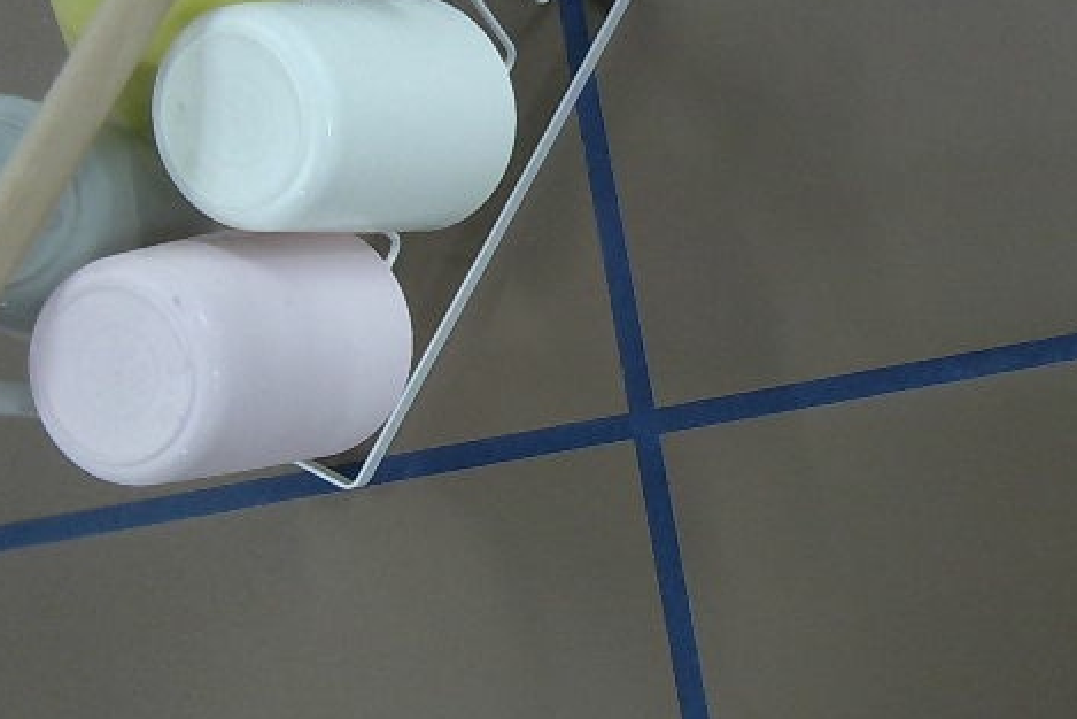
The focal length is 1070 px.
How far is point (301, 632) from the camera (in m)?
0.406
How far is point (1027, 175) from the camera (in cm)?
41.5
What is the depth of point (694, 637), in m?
0.399
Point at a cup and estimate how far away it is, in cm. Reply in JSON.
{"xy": [221, 352], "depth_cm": 25.9}
